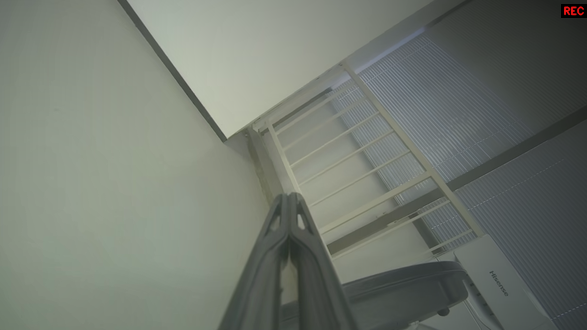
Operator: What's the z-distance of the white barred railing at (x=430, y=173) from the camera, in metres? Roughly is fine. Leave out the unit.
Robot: 1.23
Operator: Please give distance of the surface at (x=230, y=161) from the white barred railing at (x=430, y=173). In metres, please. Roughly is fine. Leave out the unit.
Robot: 1.14
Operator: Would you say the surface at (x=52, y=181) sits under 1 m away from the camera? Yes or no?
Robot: yes
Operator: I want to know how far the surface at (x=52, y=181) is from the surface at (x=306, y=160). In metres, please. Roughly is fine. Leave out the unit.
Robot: 1.27
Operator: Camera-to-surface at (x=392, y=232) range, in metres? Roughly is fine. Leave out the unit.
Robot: 1.27
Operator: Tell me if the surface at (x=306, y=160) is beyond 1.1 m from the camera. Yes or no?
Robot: yes
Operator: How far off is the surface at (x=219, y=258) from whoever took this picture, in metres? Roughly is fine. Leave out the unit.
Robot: 0.86
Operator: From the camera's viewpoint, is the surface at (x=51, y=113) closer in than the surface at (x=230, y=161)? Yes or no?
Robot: yes
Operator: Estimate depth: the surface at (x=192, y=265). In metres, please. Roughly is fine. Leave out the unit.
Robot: 0.74
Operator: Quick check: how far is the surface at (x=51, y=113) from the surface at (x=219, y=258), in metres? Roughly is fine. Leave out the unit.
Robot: 0.68
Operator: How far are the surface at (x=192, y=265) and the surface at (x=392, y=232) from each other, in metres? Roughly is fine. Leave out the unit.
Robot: 1.02
